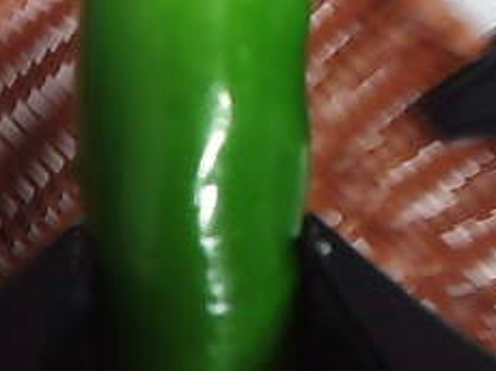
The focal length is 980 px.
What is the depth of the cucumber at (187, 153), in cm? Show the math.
Real size ≈ 2.6 cm
Edges: (79, 155), (308, 151)
Size in pixels = √((308 − 79)² + (155 − 151)²) = 229 px
Depth = focal length × real size ÷ size in pixels = 980 × 2.6 ÷ 229 = 11.1 cm
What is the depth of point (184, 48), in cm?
10.3
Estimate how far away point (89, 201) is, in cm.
11.4
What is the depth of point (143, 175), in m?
0.11
